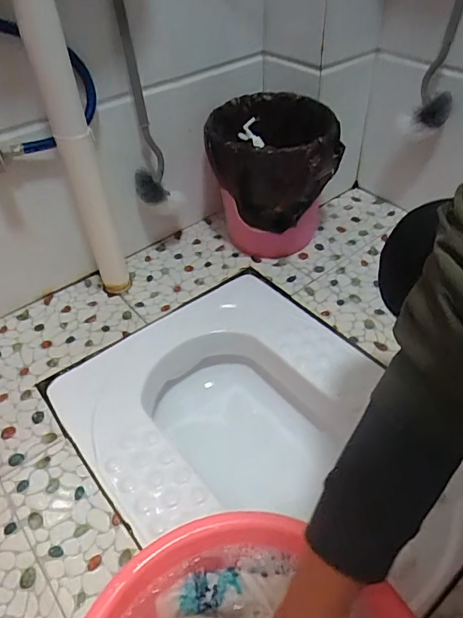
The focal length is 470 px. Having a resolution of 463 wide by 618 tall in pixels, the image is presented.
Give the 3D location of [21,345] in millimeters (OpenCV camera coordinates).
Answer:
(-352, 61, 787)

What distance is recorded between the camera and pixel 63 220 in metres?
0.835

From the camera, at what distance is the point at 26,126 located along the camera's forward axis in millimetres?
705

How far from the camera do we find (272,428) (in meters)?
0.864

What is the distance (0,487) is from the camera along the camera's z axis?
0.610 metres

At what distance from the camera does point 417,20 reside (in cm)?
85.4

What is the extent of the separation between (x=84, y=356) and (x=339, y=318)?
0.438 meters

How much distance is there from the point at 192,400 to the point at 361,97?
0.689m

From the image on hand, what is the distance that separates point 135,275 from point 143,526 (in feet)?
1.612

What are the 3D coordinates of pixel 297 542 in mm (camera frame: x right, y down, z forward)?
(67, 235, 472)

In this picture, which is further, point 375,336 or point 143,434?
point 375,336

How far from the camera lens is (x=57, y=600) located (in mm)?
516

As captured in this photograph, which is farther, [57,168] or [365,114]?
[365,114]

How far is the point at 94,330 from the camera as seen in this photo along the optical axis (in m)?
0.817

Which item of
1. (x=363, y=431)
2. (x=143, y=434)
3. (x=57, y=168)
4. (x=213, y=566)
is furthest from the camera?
(x=57, y=168)

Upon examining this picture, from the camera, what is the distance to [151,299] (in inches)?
34.40

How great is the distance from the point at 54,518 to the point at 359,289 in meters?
0.615

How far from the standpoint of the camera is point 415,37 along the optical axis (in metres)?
0.878

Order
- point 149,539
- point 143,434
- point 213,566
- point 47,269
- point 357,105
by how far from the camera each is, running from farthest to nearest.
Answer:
point 357,105, point 47,269, point 143,434, point 149,539, point 213,566

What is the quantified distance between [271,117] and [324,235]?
0.263m

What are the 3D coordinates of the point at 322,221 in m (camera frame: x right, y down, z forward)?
(0.201, -0.194, 1.037)

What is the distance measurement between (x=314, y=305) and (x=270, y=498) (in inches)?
13.70

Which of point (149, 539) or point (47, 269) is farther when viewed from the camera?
point (47, 269)
